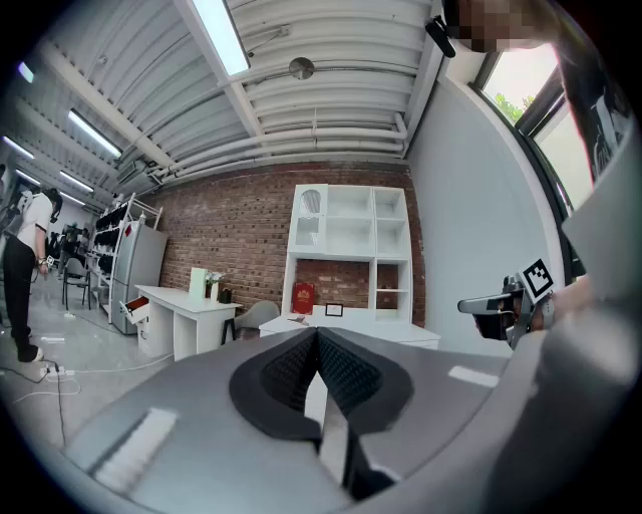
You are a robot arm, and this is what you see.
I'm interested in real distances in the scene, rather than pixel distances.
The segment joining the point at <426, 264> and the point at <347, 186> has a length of 1.14 m.
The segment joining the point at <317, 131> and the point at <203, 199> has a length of 1.87 m.
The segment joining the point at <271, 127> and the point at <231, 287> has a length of 2.11 m.
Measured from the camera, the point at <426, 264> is 1.39 m away.
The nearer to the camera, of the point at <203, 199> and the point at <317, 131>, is the point at <317, 131>.
